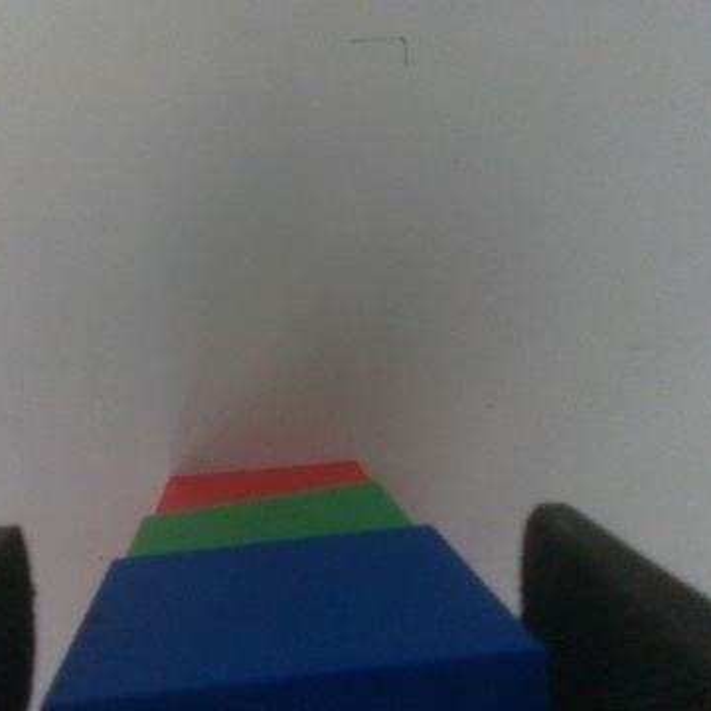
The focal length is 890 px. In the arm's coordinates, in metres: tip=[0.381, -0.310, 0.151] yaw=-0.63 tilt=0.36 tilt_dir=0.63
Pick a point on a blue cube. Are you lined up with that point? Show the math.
Blue cube: pixel (289, 629)
Where the gripper would land: (289, 588)
Error right in the image ~ -0.001 m
Error up in the image ~ -0.004 m
Image right, in the arm's axes = (cos(yaw), sin(yaw)) = (cos(-0.63), sin(-0.63)) = (0.808, -0.589)
Image up, in the arm's axes = (-sin(yaw), cos(yaw)) = (0.589, 0.808)
Move = error right * image right + error up * image up = -0.001 * (0.808, -0.589) + (-0.004) * (0.589, 0.808) = (-0.003, -0.003) m
Target = tip + move = (0.381, -0.310) + (-0.003, -0.003) = (0.378, -0.313) m
Distance to move = sqrt((-0.003)**2 + (-0.003)**2) = 0.004 m
Lined up (within 0.02 m)? 0.004 < 0.02, so yes
